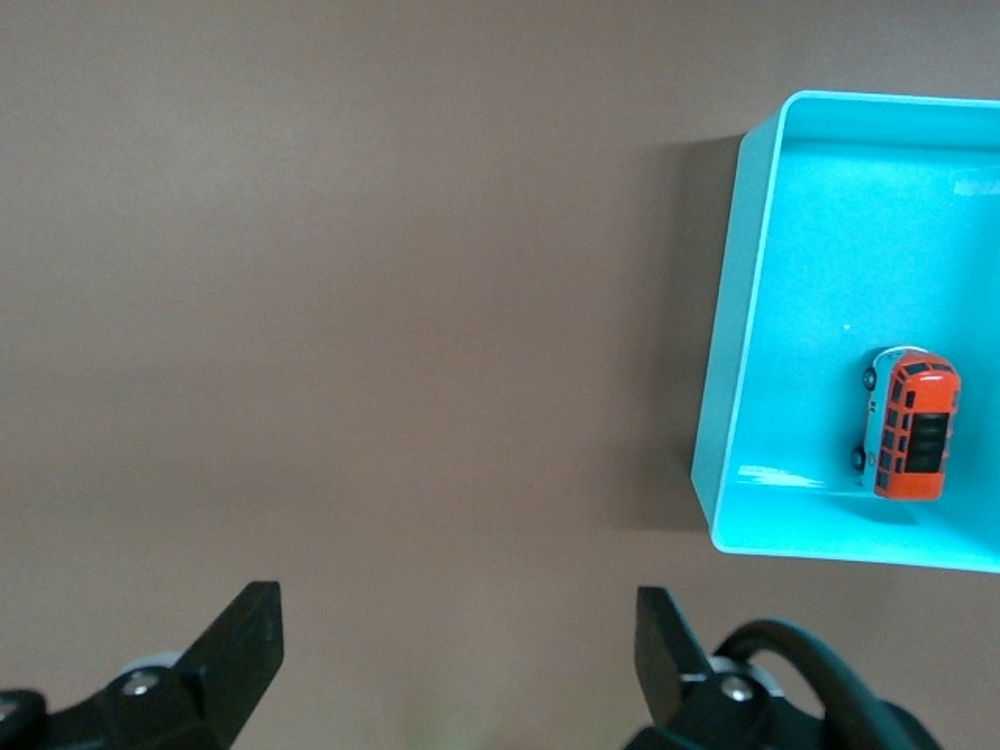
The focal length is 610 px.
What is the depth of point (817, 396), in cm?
52.2
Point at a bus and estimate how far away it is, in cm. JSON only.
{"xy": [913, 444], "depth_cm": 47.2}
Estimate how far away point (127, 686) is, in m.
0.103
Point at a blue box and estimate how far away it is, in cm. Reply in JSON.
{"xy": [836, 233], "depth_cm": 48.8}
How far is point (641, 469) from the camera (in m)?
0.543
